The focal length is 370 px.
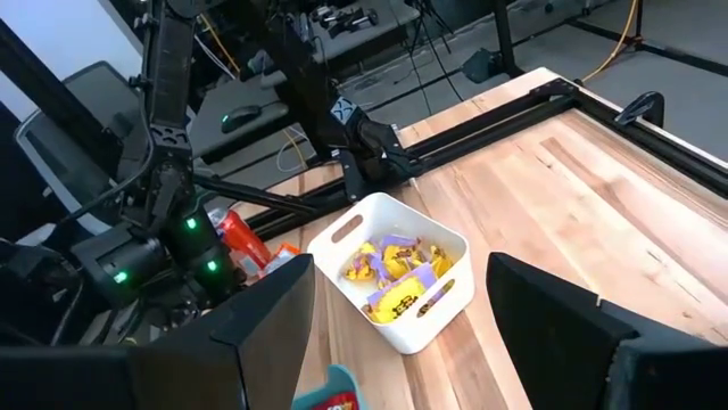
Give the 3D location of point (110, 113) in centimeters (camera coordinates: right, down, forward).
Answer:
(-199.7, -70.2, 280.0)

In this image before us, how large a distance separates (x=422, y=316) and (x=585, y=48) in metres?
2.752

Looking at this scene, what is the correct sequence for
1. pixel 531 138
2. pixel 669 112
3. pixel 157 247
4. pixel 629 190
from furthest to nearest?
pixel 669 112 → pixel 531 138 → pixel 629 190 → pixel 157 247

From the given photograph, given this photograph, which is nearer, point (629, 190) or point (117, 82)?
point (629, 190)

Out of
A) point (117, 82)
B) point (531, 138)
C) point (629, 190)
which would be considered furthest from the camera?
point (117, 82)

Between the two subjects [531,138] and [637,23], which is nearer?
[531,138]

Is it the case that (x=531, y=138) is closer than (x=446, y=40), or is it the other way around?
(x=531, y=138)

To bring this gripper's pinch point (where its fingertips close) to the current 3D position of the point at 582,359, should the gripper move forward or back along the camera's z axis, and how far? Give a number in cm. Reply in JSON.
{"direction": "back", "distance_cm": 4.4}

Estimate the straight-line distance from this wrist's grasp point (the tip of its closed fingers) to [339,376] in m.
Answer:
0.296

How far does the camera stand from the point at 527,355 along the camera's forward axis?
0.276 feet

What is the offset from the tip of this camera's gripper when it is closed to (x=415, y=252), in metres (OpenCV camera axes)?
(0.049, 0.044, 0.383)

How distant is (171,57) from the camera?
39.1 centimetres

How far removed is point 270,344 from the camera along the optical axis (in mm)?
71

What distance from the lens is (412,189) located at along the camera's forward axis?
2.123ft

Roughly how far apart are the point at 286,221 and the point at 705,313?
0.596m

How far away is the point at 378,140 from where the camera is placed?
626mm

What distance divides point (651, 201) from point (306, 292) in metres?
0.508

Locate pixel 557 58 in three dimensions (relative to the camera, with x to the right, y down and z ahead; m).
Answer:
(1.275, -0.998, 2.500)

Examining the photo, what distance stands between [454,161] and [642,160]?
275mm

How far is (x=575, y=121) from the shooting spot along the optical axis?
0.616 metres

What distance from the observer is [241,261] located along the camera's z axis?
600mm

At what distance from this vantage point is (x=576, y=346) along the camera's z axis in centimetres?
6.7

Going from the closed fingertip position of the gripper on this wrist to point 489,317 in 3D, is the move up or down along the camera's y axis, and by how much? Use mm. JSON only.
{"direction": "down", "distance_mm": 110}

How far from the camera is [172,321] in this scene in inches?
16.58

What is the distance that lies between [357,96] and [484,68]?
1.118 m

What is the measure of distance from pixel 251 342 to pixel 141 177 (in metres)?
0.386

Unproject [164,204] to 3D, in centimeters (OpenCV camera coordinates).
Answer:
(-21.5, -0.1, 38.1)
